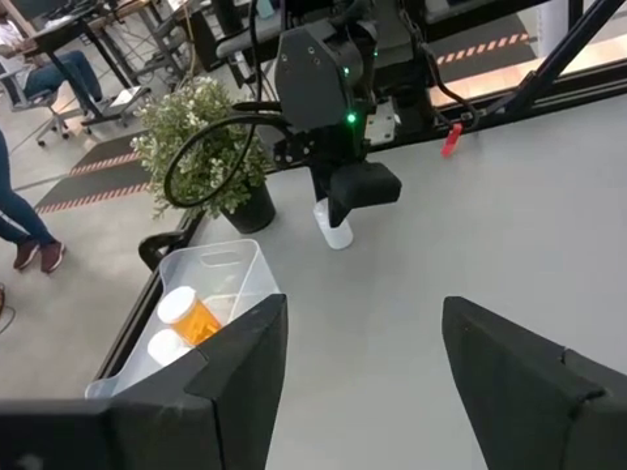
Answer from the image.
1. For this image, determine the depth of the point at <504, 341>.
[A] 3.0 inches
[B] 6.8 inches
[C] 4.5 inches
[A] 3.0 inches
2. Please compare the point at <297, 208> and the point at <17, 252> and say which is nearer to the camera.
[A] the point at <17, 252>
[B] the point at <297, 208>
[B] the point at <297, 208>
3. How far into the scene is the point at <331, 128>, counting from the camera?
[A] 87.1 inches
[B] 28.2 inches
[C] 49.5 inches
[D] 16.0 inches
[D] 16.0 inches
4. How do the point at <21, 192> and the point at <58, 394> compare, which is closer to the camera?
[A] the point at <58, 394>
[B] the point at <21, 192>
[A] the point at <58, 394>
